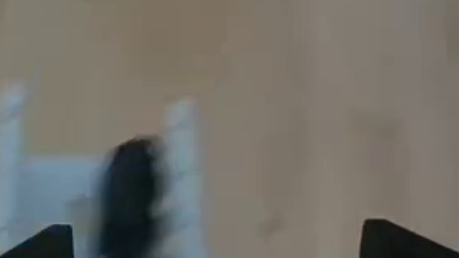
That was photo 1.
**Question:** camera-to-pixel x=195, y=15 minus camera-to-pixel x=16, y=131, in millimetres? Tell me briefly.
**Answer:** Just about 51 mm.

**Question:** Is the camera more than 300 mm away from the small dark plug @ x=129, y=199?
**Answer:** nope

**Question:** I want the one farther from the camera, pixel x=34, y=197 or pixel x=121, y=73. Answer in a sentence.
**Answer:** The more distant is pixel x=121, y=73.

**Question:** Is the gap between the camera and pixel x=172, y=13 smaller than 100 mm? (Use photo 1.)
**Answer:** nope

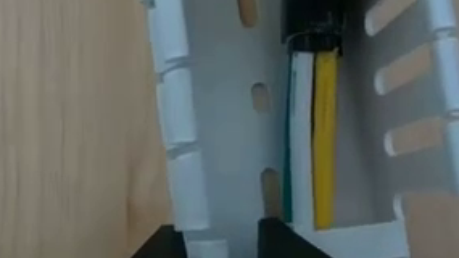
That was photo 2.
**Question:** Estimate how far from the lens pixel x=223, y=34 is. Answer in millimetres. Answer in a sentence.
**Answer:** Its depth is about 120 mm.

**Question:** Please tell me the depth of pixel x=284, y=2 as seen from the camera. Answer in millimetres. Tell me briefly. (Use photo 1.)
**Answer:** Roughly 248 mm from the viewpoint.

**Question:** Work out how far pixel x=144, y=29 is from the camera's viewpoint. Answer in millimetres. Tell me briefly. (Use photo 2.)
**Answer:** 136 mm or so.

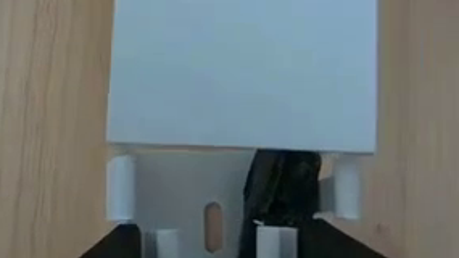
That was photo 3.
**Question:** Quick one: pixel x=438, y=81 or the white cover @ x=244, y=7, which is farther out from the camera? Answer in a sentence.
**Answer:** Pixel x=438, y=81 is further away.

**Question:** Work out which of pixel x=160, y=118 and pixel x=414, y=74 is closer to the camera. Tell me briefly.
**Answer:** Should be pixel x=160, y=118.

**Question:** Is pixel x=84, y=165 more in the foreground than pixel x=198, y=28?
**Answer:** nope

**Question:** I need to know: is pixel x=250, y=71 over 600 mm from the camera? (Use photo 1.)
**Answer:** nope

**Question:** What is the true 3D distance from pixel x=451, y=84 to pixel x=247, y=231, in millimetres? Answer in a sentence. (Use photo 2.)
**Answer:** I'd say 48 mm.

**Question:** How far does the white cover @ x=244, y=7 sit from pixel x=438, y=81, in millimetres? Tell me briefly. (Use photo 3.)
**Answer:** Looks like 78 mm.

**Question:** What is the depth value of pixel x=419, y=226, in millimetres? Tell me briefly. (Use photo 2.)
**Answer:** About 135 mm.

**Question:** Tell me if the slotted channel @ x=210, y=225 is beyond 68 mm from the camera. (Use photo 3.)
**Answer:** yep

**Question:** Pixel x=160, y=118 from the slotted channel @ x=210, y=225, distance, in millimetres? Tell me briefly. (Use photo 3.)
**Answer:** ~29 mm

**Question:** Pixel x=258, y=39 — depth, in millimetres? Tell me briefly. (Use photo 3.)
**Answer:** About 100 mm from the camera.

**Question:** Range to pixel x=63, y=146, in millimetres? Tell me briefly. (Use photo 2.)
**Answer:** Around 128 mm.

